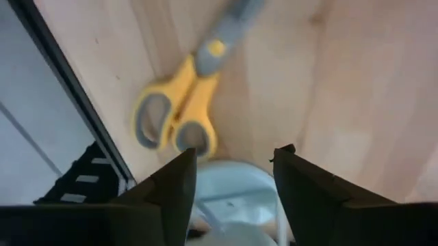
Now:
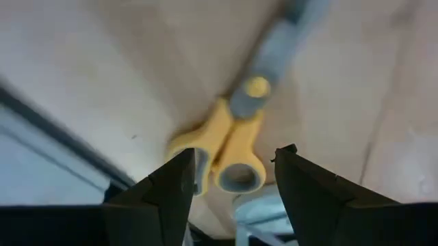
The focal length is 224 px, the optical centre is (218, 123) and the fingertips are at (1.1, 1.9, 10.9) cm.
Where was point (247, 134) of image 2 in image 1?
[205, 94]
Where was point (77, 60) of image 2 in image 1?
out of view
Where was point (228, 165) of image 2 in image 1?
[186, 123]
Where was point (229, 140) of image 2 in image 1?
[191, 95]
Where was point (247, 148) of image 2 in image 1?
[203, 108]
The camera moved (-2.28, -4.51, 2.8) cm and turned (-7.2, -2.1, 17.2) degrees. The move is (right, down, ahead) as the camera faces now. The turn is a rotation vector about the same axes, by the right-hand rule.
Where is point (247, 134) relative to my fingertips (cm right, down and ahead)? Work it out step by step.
In image 1: (205, 94)
Lens distortion: small
With the camera's turn undone = (205, 94) rotated by (7.2, 2.1, -17.2) degrees = (200, 69)
Parallax in y = 69 − 134 = -65 px
Pixels from centre = 69 − 123 = -54 px
Depth = (focal length × move down − pixels from centre × move ahead) / parallax = (224 × (-4.51) − (-54) × 2.8) / (-65) = (-1010.24 − (-151.2)) / (-65) = -859.04 / (-65) = 13.2 cm
Right of the camera = (x − centre x) × depth / focal length = (247 − 218) × 13.2 / 224 = 1.7 cm
Down from the camera = (y − centre y) × depth / focal length = (134 − 123) × 13.2 / 224 = 0.6 cm
From the fingertips = (right, down, depth) − fingertips = (1.7, 0.6, 13.2) − (1.1, 1.9, 10.9) = (0.6, -1.3, 2.3) cm
Would closing now pinch that exact spot? no
